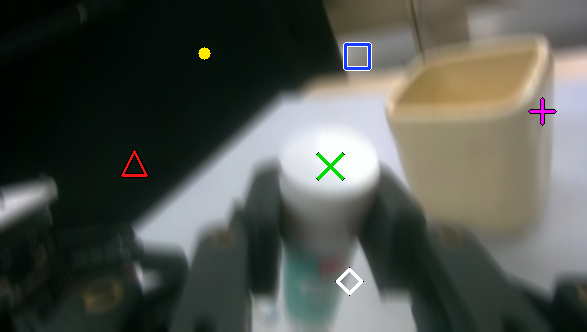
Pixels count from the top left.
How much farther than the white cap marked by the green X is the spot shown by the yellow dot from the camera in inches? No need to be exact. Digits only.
46
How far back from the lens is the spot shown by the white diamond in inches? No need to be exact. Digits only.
10
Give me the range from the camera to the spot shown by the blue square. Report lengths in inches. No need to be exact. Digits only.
98
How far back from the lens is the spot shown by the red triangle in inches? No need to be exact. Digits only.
44
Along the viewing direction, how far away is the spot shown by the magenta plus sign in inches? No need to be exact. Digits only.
7
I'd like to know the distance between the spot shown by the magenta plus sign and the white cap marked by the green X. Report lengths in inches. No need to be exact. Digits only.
6
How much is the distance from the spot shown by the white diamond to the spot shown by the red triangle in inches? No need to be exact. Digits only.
43
